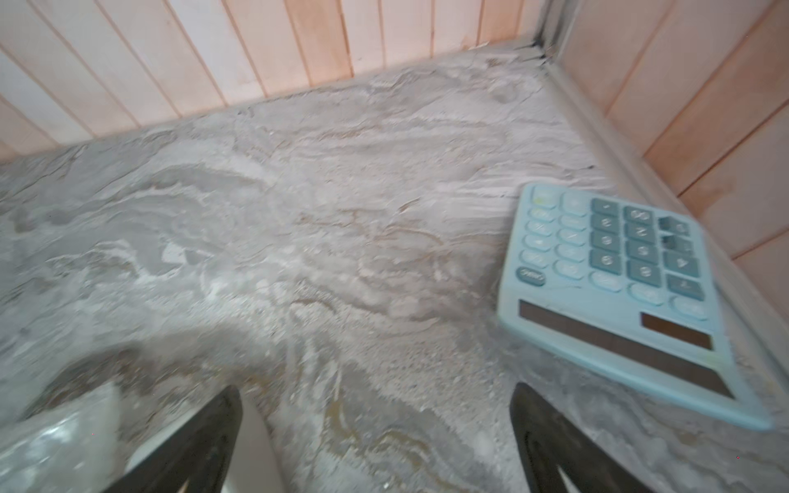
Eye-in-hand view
Q1. would 4cm of forward travel leave the gripper short of the calculator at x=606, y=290
A1. Yes.

Q2. How far left or right of the fingertips is the calculator?
A2. 14.6cm right.

